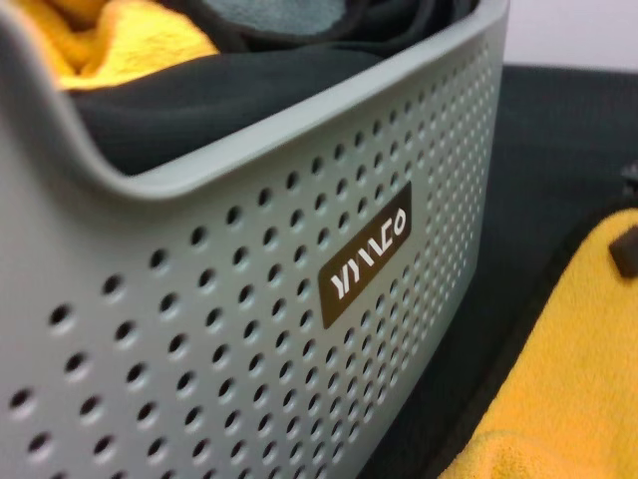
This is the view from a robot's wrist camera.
Operator: Say how much deeper the point at (431, 259) sits than the point at (272, 70). Give it in mm. Digits only.
Robot: 81
Operator: So how far away from us is the storage box at (250, 330) in this picture, in mm? Digits only.
Robot: 142
Operator: How far does the point at (314, 144) sit from the storage box at (250, 330), in mm? Digits only.
Robot: 46
